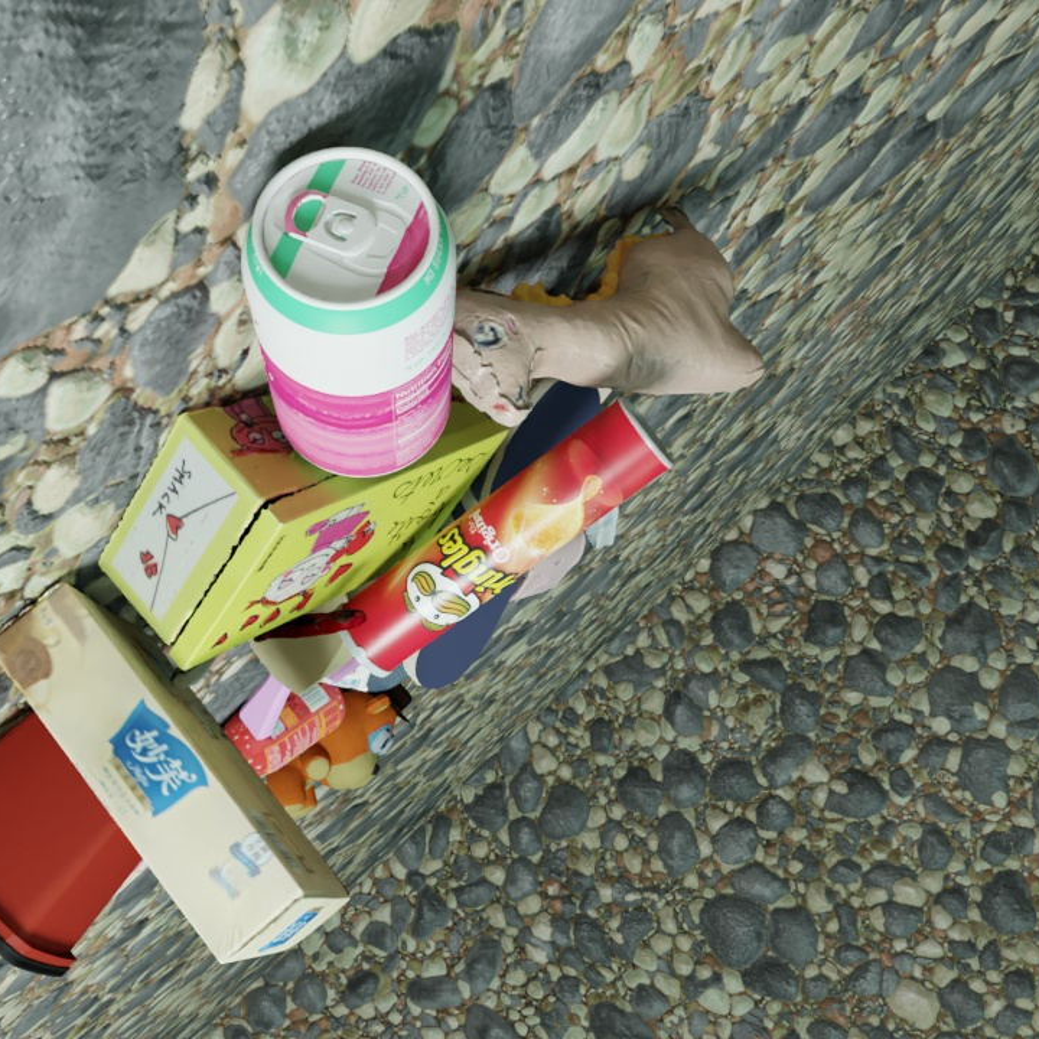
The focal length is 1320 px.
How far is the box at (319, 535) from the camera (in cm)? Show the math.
Edge pixels: (110, 582), (463, 404)
Actual span parallel to the image plane ≈ 22.2 cm
Span in the image = √((463 − 110)² + (582 − 404)²) = 395 px
Depth = focal length × actual span ÷ span in the image = 1320 × 22.2 ÷ 395 = 74.2 cm
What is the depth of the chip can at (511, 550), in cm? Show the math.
Edge pixels: (331, 679), (644, 426)
Actual span parallel to the image plane ≈ 23.7 cm
Span in the image = √((644 − 331)² + (679 − 426)²) = 402 px
Depth = focal length × actual span ÷ span in the image = 1320 × 23.7 ÷ 402 = 77.8 cm
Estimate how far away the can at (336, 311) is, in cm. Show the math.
Edge pixels: (349, 147), (349, 477)
Actual span parallel to the image plane ≈ 14.9 cm
Span in the image = 477 − 147 = 330 px
Depth = focal length × actual span ÷ span in the image = 1320 × 14.9 ÷ 330 = 59.6 cm
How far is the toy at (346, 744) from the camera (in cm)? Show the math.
Edge pixels: (401, 687), (290, 813)
Actual span parallel to the image plane ≈ 16.8 cm
Span in the image = √((401 − 290)² + (813 − 687)²) = 168 px
Depth = focal length × actual span ÷ span in the image = 1320 × 16.8 ÷ 168 = 132.0 cm
